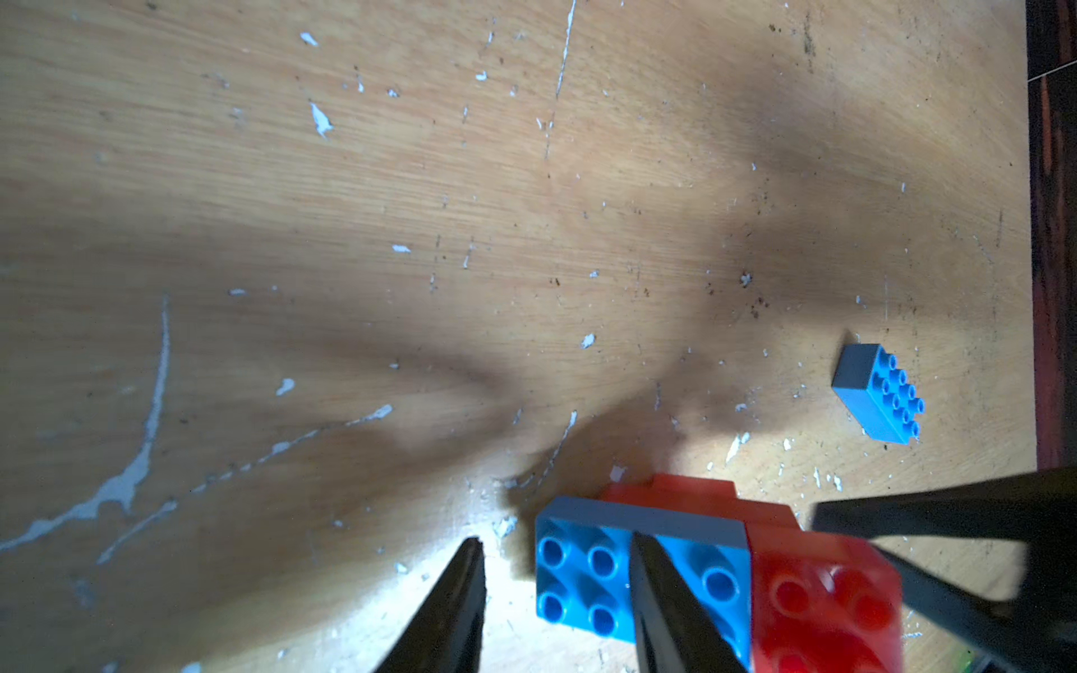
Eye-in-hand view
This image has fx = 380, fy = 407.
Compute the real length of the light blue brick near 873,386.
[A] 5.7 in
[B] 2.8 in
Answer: B
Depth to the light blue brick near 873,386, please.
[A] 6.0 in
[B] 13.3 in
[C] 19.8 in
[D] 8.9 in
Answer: D
